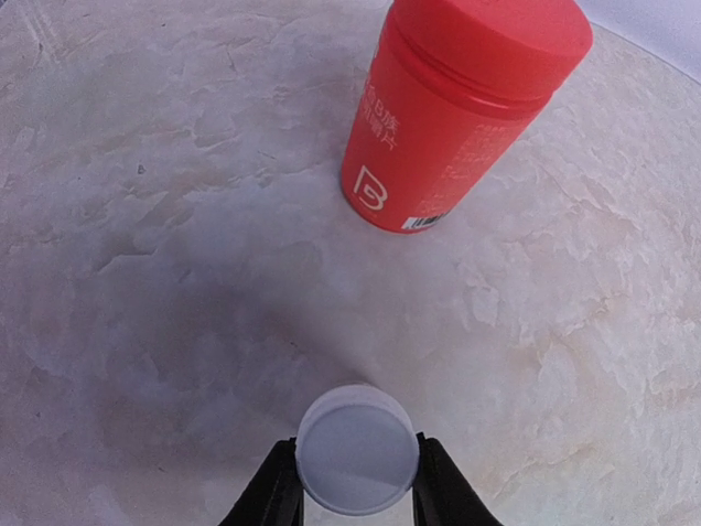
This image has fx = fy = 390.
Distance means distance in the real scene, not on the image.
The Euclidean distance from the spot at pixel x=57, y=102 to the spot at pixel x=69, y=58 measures 36 mm.
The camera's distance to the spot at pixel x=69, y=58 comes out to 169 mm.
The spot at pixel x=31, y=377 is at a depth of 120 mm.
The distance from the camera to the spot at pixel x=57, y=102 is 159 mm.
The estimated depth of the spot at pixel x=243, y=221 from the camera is 157 mm.
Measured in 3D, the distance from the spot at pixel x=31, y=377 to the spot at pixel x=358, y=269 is 150 mm.
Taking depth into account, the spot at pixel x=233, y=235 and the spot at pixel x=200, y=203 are 21 mm apart.
